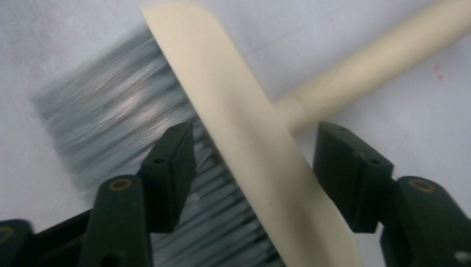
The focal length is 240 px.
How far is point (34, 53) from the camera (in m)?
0.132
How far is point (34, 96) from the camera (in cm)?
12.8
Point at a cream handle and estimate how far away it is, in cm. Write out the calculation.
Position in the image: (439, 25)
Opposite edges: (367, 46), (387, 80)
Apparent size = √((387 − 367)² + (80 − 46)²) = 39 px
Physical size ≈ 2.2 cm
Distance from the camera = focal length × physical size ÷ apparent size = 240 × 2.2 ÷ 39 = 13.5 cm
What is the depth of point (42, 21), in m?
0.135
